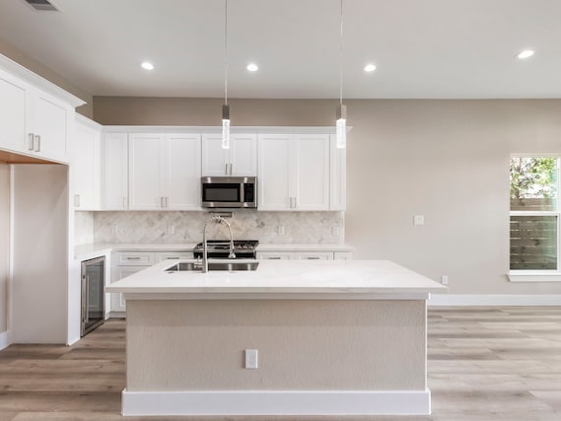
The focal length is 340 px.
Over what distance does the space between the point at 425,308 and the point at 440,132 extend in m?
3.24

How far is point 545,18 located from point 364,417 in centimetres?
330

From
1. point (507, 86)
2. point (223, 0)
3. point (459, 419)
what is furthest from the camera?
point (507, 86)

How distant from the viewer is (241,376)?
7.07ft

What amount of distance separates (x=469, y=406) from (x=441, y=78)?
3300mm

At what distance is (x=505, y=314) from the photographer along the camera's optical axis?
4202 mm

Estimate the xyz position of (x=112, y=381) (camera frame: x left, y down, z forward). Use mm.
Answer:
(1268, 1291, 2579)

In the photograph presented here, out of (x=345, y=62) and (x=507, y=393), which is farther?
(x=345, y=62)

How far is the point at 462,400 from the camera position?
230cm

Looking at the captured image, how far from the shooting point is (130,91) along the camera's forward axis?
14.2ft

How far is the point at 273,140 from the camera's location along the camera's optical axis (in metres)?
4.25

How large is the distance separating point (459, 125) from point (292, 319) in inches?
152

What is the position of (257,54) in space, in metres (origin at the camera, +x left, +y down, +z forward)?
(0.22, -1.52, 3.32)

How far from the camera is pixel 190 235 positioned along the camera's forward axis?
452 centimetres

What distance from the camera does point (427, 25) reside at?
279 cm

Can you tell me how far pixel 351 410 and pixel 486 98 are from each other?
4.33 metres

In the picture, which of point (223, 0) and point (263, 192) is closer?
point (223, 0)

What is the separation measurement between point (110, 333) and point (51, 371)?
2.69ft

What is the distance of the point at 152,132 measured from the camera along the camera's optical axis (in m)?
4.25

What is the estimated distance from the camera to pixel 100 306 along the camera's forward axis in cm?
382

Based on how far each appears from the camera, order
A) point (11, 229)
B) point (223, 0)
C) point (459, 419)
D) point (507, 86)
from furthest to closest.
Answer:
point (507, 86) → point (11, 229) → point (223, 0) → point (459, 419)

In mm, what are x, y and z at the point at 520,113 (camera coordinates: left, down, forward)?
(-3250, -1311, 4586)

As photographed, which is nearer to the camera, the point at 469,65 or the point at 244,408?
the point at 244,408
